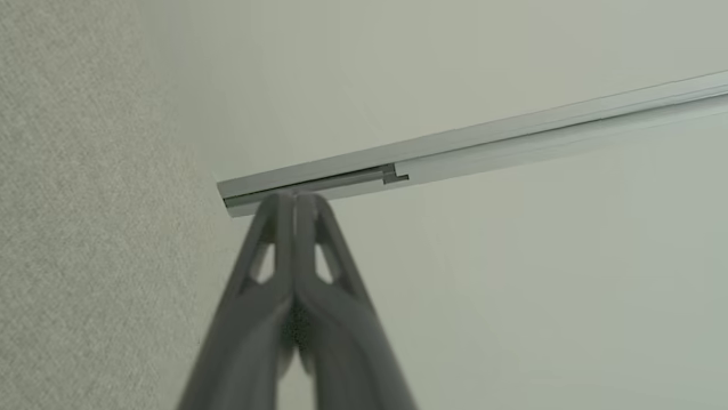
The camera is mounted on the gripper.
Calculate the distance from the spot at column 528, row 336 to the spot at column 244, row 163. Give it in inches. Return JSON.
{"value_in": 20.5}
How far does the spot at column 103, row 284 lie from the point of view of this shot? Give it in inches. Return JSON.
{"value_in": 9.9}
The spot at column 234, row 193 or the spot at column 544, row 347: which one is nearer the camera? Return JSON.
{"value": "spot at column 234, row 193"}
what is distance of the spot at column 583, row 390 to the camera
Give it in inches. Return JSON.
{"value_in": 38.4}
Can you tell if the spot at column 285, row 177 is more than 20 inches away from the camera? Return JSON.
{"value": true}
